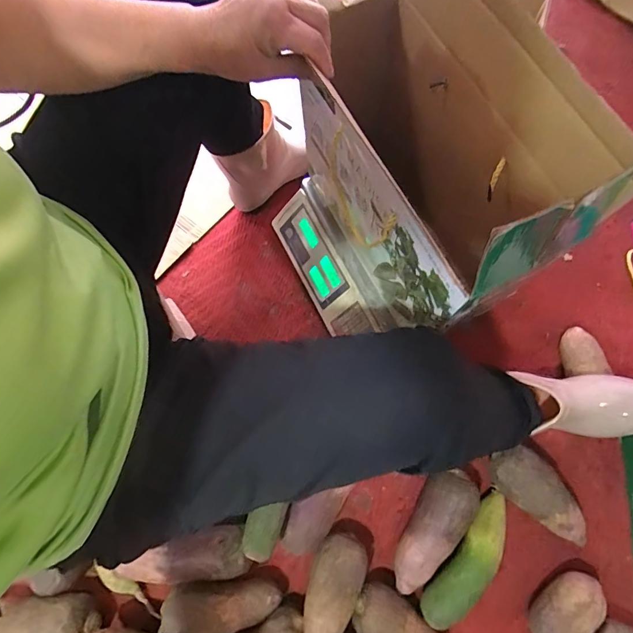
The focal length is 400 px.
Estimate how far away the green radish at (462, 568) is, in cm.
58.2
